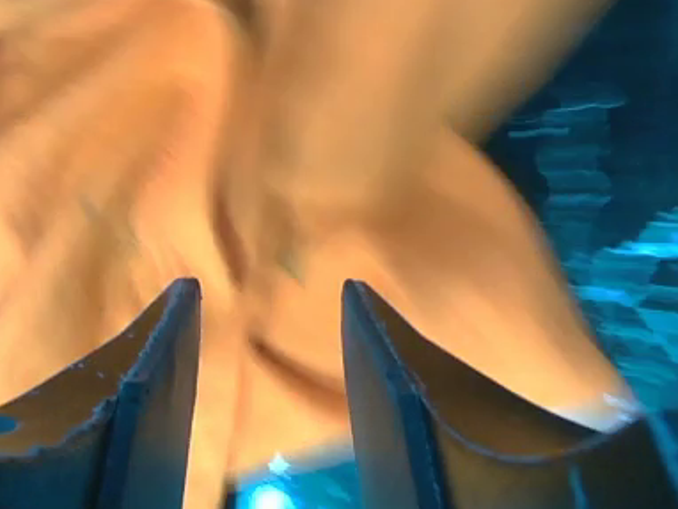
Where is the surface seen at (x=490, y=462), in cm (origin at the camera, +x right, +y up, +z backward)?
(1.0, -1.4, -5.1)

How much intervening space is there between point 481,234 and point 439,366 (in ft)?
0.274

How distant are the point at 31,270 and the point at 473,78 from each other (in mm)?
128

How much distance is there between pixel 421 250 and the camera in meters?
0.179

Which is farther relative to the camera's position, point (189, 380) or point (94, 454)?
point (189, 380)

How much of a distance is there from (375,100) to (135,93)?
6.2cm

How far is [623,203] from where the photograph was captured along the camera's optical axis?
17.1 cm

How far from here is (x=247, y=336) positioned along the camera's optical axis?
0.673 ft

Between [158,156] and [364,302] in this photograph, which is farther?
[158,156]

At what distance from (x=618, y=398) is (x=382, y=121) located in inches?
3.52

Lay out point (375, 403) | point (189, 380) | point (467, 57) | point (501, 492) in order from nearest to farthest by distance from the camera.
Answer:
point (501, 492), point (375, 403), point (189, 380), point (467, 57)

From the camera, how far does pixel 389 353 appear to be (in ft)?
0.333

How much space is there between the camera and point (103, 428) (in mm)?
72

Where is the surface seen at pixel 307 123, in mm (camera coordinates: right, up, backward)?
(-8, 34, -176)

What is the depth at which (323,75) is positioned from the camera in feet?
0.561

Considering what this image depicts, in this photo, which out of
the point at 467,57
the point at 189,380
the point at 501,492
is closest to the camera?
the point at 501,492

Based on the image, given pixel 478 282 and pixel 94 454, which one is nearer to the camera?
pixel 94 454

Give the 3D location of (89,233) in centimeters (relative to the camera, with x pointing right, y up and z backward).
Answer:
(-6.9, 0.6, -18.8)

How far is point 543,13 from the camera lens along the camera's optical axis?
0.518 ft

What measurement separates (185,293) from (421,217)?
2.82 inches

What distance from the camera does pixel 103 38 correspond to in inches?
6.67

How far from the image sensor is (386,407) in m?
0.094
